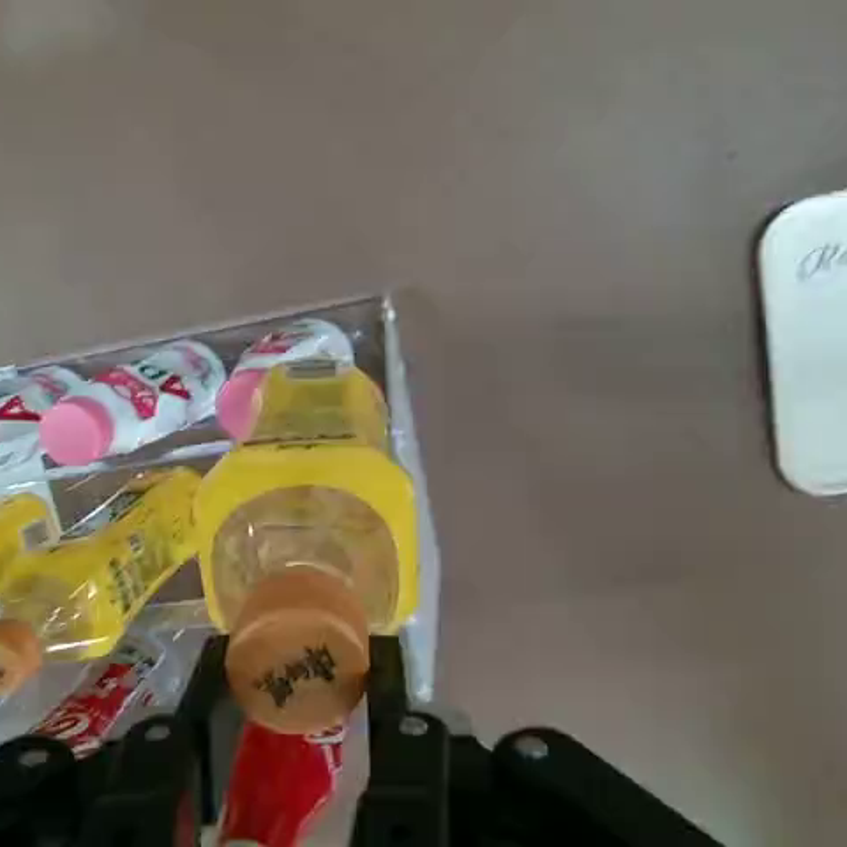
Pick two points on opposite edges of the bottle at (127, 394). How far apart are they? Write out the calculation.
True size ≈ 5.3 cm
Opposite edges: (115, 367), (149, 441)
Size in pixels = √((149 - 115)² + (441 - 367)²) = 81 px
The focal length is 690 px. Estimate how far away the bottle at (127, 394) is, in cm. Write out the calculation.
Depth = focal length · true size / size in pixels = 690 · 5.3 / 81 = 45.1 cm
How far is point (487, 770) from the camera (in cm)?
10.5
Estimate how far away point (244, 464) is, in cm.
18.2
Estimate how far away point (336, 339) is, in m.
0.511
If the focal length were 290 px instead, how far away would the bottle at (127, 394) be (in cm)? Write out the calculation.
Depth = focal length · true size / size in pixels = 290 · 5.3 / 81 = 19.0 cm
